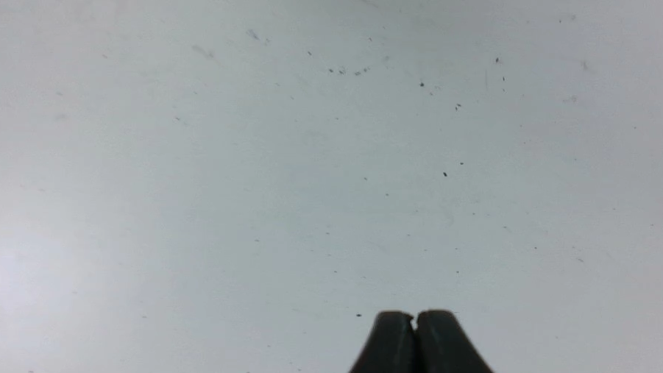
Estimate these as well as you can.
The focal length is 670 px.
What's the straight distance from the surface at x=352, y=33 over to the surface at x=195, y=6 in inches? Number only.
3.6
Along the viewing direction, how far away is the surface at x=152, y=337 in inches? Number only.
13.5
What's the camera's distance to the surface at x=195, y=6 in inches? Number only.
15.5
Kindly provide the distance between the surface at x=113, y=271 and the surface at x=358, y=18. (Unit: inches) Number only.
7.6
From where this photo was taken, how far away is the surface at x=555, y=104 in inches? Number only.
14.6
